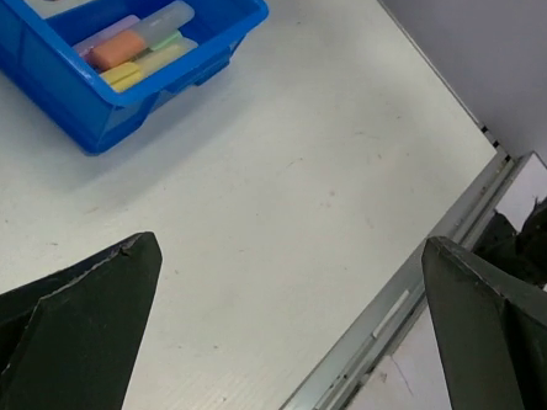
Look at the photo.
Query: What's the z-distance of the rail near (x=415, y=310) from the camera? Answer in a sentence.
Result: Its depth is about 19.3 in.
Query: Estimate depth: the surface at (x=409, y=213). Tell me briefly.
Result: Maybe 21.7 in.
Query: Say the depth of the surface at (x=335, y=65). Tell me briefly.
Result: Around 23.4 in.
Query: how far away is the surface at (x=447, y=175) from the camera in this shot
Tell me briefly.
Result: 24.3 in.
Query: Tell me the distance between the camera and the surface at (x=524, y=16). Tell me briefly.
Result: Around 26.0 in.
